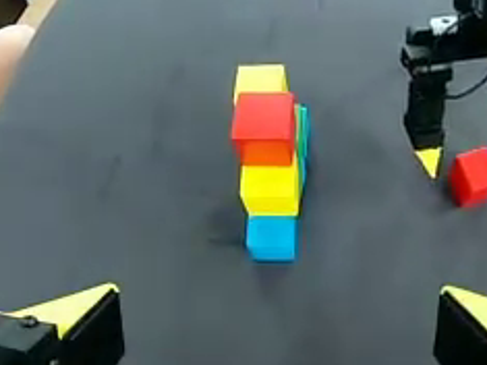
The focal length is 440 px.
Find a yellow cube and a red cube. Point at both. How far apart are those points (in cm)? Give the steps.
Yellow cube: at (268, 187), depth ≈ 23.7 cm
Red cube: at (264, 133), depth ≈ 22.2 cm
Gap across the image ≈ 2.9 cm
Depth gap = 23.7 − 22.2 = 1.5 cm
Distance = √(gap across the image² + depth gap²) = √(2.9² + 1.5²) = 3.3 cm
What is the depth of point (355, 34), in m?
0.413
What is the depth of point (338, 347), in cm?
26.5
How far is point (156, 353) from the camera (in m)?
0.272
